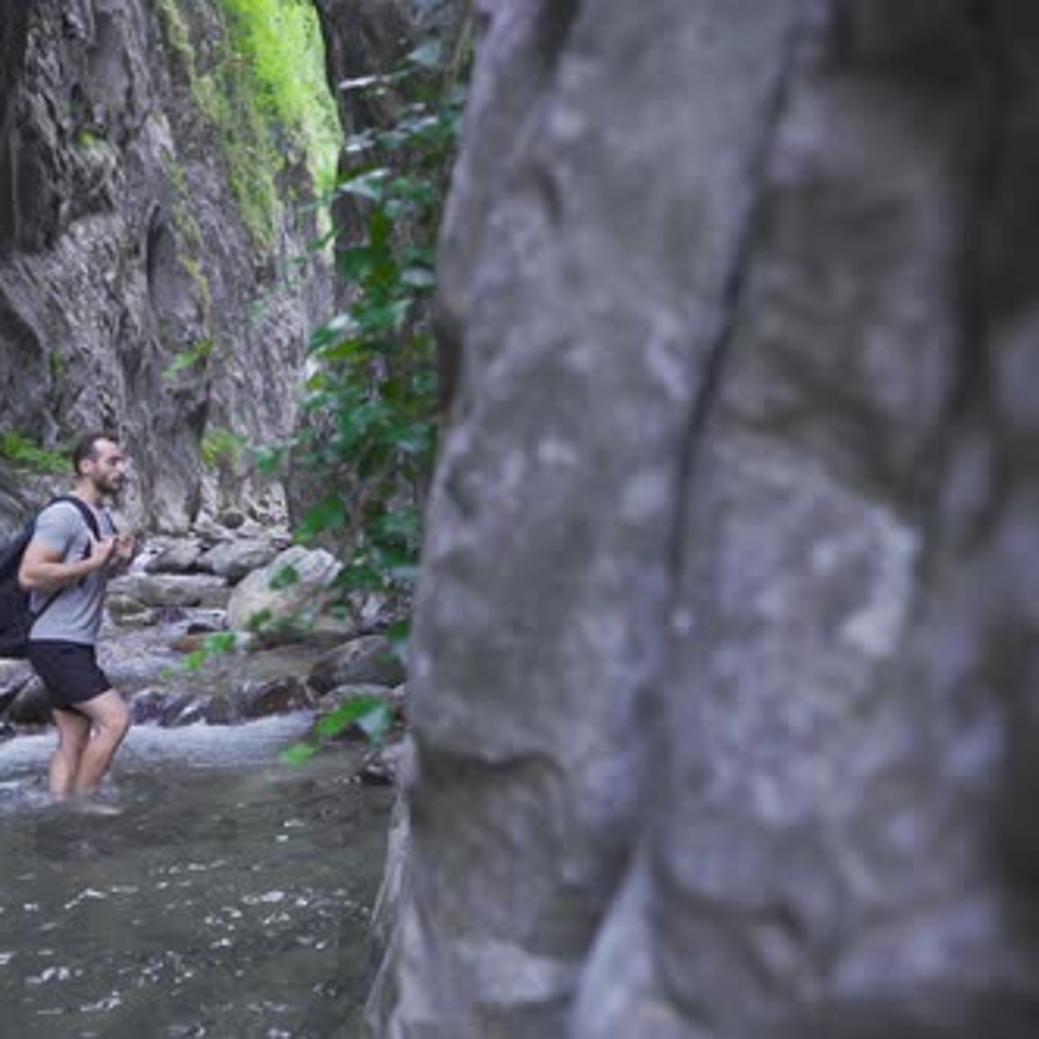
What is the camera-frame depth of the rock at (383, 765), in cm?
684.8
